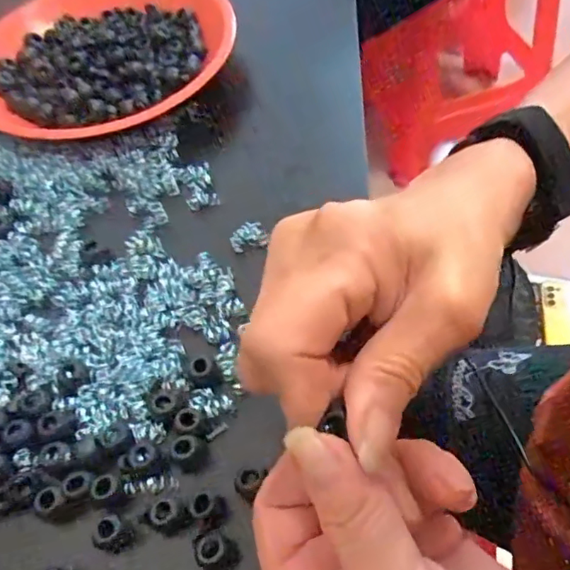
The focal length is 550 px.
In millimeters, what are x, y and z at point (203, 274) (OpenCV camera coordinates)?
(-45, -4, 320)

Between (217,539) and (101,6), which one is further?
(101,6)

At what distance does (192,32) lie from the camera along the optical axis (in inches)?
17.85

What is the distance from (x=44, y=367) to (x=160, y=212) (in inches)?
4.66

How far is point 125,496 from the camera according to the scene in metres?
0.247

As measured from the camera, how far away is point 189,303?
310 mm

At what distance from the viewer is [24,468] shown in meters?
0.262

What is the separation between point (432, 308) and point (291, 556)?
3.50 inches

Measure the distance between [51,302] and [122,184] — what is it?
9.6 centimetres

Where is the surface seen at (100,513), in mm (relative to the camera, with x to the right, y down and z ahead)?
(-82, 102, 244)

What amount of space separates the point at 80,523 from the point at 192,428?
0.062 metres

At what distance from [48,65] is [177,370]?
277 millimetres

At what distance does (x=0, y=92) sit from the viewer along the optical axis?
0.442 metres

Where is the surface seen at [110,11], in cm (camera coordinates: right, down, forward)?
(-13.7, -21.5, 49.2)

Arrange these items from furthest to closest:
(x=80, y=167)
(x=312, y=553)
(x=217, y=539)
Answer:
(x=80, y=167), (x=217, y=539), (x=312, y=553)

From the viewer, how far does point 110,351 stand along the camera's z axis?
11.75 inches

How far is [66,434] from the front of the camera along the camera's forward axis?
27.1 cm

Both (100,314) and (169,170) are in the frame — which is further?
(169,170)

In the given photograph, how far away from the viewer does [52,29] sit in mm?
481

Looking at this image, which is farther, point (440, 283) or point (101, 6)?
point (101, 6)

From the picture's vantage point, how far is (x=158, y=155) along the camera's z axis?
387 millimetres

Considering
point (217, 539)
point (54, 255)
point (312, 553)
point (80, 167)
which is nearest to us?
point (312, 553)

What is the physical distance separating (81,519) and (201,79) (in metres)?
0.285
